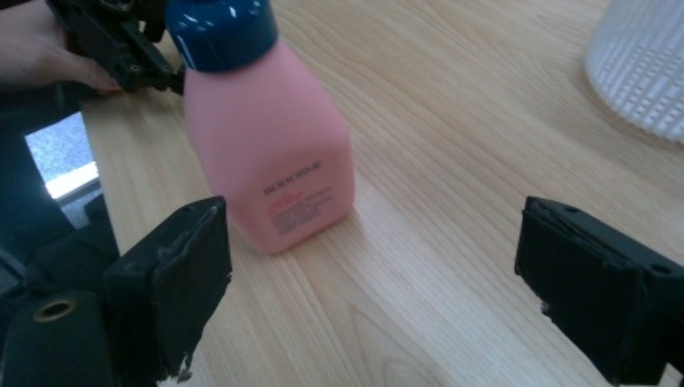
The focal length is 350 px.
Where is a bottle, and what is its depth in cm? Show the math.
Pixel: (265, 121)
Opposite edges: (192, 145), (314, 78)
Apparent span = √((314 − 192)² + (145 − 78)²) = 139 px
Physical span ≈ 5.8 cm
Distance from the camera = focal length × physical span ÷ apparent span = 350 × 5.8 ÷ 139 = 14.6 cm
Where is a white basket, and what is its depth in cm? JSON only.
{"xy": [634, 57], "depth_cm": 20.8}
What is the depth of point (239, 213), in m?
0.163
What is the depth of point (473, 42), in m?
0.303
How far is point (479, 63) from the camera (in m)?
0.285
